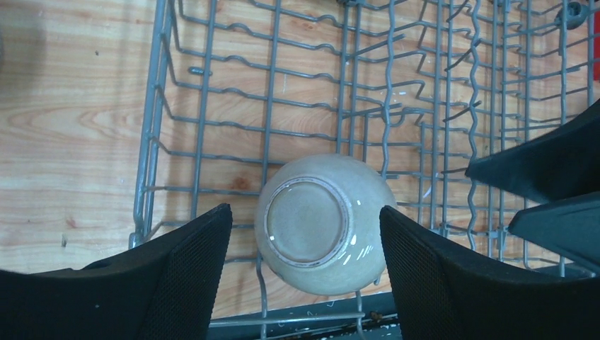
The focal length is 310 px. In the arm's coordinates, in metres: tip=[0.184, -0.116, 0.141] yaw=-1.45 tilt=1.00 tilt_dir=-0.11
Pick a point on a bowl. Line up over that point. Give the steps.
Bowl: pixel (325, 195)
Where the gripper would land: (275, 207)
Gap right in the picture ≈ 0.028 m
Gap up in the picture ≈ 0.009 m
Picture right, in the arm's axes = (cos(yaw), sin(yaw)) = (cos(-1.45), sin(-1.45)) = (0.121, -0.993)
Picture up, in the arm's axes = (-sin(yaw), cos(yaw)) = (0.993, 0.121)
Move = gap right · picture right + gap up · picture up = 0.028 · (0.121, -0.993) + 0.009 · (0.993, 0.121) = (0.012, -0.027) m
New position = tip + move = (0.184, -0.116) + (0.012, -0.027) = (0.196, -0.143) m
Length of the move = √(0.012² + (-0.027)²) = 0.030 m
Lined up before moving (within 0.02 m)? 0.030 ≥ 0.02, so no
